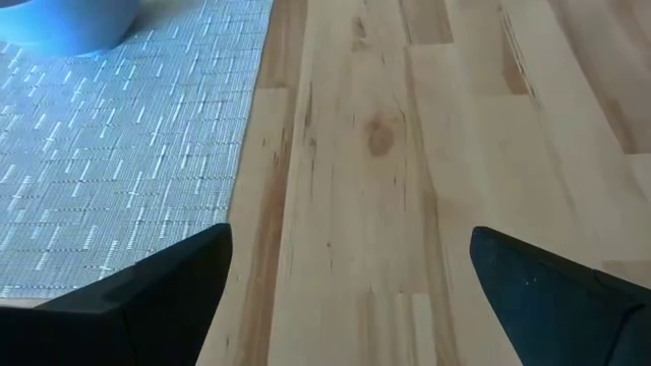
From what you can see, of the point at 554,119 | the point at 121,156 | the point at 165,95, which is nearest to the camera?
the point at 554,119

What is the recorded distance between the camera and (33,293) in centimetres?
21.6

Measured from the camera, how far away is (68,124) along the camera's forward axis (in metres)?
0.29

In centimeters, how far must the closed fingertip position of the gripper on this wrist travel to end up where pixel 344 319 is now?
9.6

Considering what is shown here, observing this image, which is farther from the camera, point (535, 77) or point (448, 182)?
point (535, 77)

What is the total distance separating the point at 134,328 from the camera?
0.06 metres

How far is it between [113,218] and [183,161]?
6.4 centimetres

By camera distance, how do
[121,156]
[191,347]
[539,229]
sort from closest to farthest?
1. [191,347]
2. [539,229]
3. [121,156]

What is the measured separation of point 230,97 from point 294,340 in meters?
0.21

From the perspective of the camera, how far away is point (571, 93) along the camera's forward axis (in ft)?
0.82

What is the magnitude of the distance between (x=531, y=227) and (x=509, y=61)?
5.90 inches

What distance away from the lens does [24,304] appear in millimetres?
213

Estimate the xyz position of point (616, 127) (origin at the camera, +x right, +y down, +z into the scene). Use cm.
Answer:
(20.3, -4.1, 22.9)

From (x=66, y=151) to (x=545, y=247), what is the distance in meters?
0.37

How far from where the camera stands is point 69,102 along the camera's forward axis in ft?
1.02

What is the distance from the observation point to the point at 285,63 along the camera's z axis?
0.30 metres

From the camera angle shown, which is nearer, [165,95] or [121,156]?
[121,156]

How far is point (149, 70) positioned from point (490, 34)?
12.72 inches

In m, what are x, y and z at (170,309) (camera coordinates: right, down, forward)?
(-0.035, 0.027, 0.072)

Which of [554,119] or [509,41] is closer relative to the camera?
[554,119]

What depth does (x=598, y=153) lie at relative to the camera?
0.22 meters

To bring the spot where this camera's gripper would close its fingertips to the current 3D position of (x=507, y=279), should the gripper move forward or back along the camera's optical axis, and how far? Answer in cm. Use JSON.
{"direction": "back", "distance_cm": 2.0}

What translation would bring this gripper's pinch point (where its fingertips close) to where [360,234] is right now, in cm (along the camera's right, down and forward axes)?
(1.1, 1.2, 10.1)

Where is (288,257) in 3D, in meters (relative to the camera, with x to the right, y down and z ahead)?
(-0.025, 0.046, 0.209)

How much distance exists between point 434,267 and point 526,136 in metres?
0.12

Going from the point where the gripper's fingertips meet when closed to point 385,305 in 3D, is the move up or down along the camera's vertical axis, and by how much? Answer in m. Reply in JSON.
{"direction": "down", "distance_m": 0.050}

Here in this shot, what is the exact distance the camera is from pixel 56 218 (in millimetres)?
244
